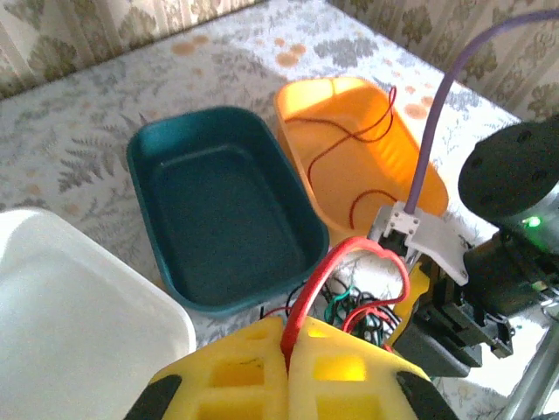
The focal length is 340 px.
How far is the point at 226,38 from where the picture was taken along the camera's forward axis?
2.021 ft

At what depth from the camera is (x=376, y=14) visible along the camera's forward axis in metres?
0.72

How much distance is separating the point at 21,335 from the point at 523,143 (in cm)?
43.0

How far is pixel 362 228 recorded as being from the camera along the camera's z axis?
1.373ft

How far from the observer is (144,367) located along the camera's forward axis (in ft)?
1.03

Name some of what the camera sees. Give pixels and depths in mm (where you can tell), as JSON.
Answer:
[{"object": "red wire", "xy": [384, 131]}, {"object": "white bin", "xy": [71, 305], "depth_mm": 337}, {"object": "teal bin", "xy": [219, 201], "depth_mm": 421}, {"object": "orange bin", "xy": [344, 165], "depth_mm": 471}]

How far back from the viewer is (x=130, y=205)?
41.0 cm

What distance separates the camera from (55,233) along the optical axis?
0.33 m

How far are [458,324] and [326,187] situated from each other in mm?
244

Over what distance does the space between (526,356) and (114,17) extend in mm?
717

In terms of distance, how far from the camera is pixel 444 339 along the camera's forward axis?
0.25m

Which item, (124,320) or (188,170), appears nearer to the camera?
(124,320)

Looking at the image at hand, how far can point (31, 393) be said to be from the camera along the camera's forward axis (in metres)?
0.30

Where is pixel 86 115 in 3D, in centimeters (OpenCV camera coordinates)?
(-27.9, -13.5, 48.1)

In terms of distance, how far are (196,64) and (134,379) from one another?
476 mm

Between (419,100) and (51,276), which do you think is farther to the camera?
(419,100)

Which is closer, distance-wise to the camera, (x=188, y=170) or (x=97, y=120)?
(x=188, y=170)

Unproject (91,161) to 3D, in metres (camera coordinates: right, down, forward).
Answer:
(-0.249, -0.064, 0.439)
